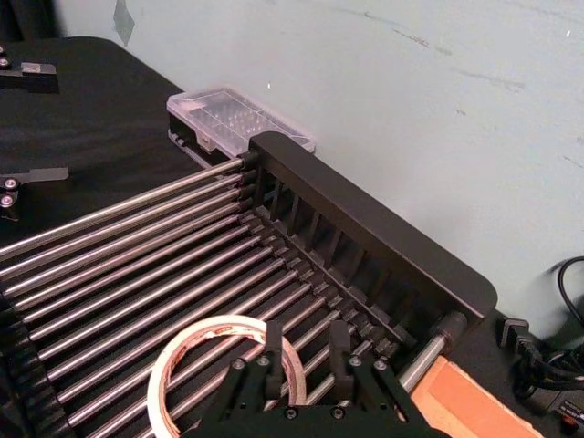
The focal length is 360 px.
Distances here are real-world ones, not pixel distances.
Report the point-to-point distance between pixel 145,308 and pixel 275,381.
0.15 metres.
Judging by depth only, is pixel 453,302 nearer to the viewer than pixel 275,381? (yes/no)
No.
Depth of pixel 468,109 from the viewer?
0.26 metres.
